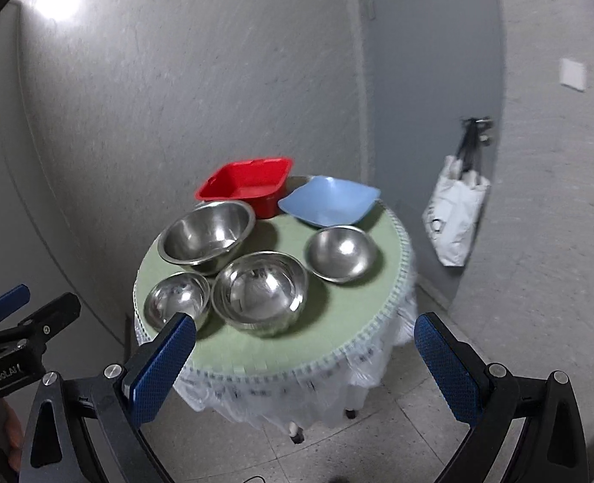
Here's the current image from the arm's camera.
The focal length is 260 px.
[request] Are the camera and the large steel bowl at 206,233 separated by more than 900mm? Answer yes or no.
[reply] no
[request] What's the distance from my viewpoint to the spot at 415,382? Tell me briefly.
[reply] Around 1003mm.
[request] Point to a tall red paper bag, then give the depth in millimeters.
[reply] No tall red paper bag in view, so I can't say.
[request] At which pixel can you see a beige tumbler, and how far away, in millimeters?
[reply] I'd need a view that shows the beige tumbler, and this one doesn't.
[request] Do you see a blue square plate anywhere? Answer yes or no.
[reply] yes
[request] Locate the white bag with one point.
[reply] 459,218
